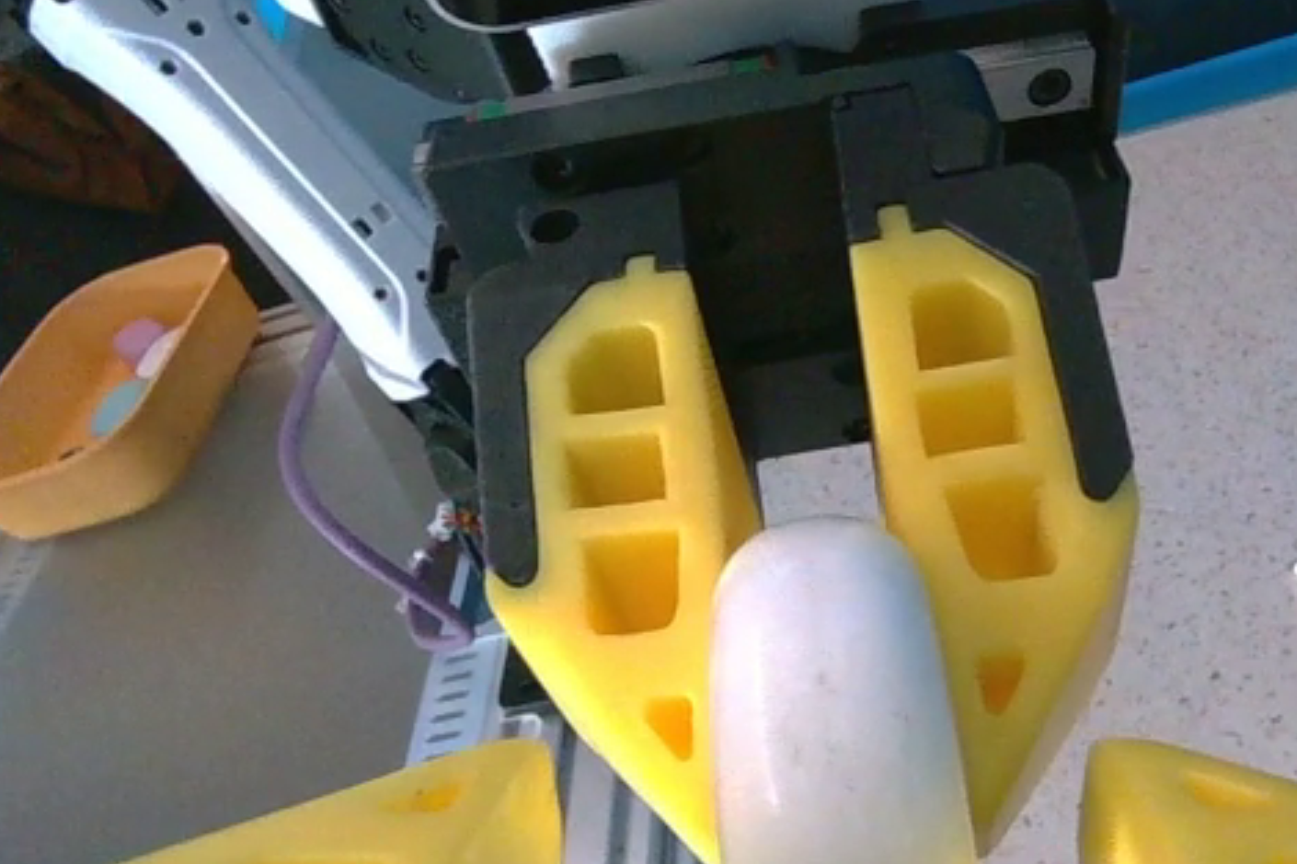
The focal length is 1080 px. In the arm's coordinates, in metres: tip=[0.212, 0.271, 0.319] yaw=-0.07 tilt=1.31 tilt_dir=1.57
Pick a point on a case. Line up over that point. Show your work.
Case: at (840, 768)
Going straight down, the gripper lands at: (817, 793)
Gap right in the image ~ 0.005 m
Gap up in the image ~ -0.005 m (measured in the arm's xy plane; from this camera angle, the point appears above the landing spot)
Image right, in the arm's axes = (cos(yaw), sin(yaw)) = (cos(-0.07), sin(-0.07)) = (0.998, -0.070)
Image up, in the arm's axes = (-sin(yaw), cos(yaw)) = (0.070, 0.998)
Move = gap right * image right + gap up * image up = 0.005 * (0.998, -0.070) + (-0.005) * (0.070, 0.998) = (0.005, -0.005) m
Goal = tip + move = (0.212, 0.271) + (0.005, -0.005) = (0.217, 0.266) m
Length of the move = sqrt(0.005**2 + (-0.005)**2) = 0.007 m
Already lined up (within 0.02 m)? 0.007 < 0.02, so yes
